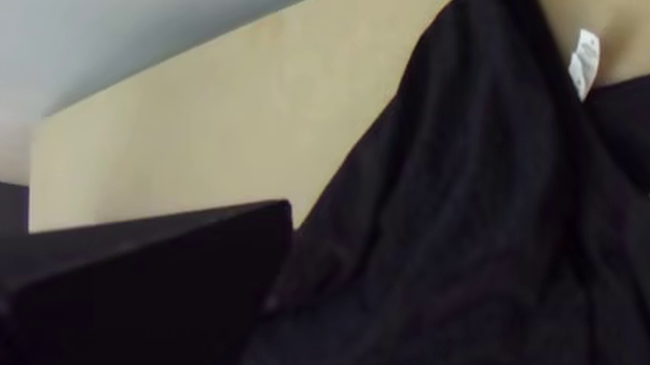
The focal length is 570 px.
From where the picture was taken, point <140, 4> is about 46.8 centimeters away.
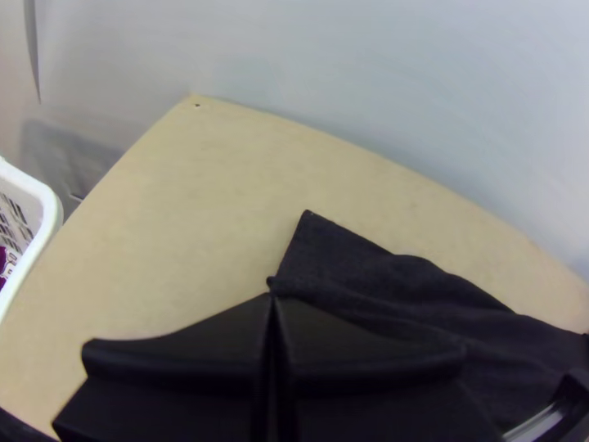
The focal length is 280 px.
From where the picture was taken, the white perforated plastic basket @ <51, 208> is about 18.6 centimeters away.
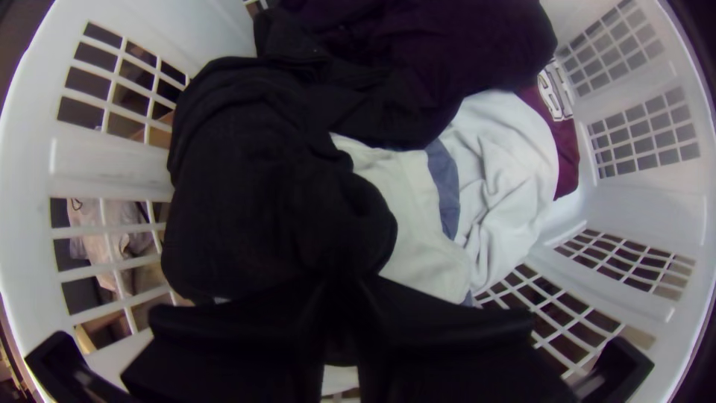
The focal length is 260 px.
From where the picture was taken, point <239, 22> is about 20.4 centimeters away.
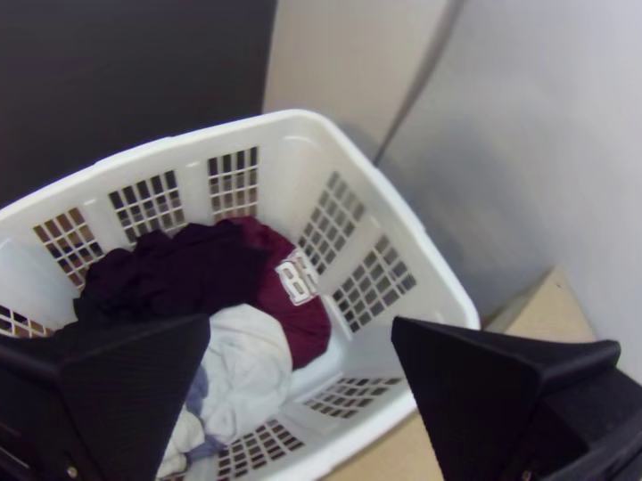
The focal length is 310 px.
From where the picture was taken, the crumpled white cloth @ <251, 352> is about 44.0 centimeters away.
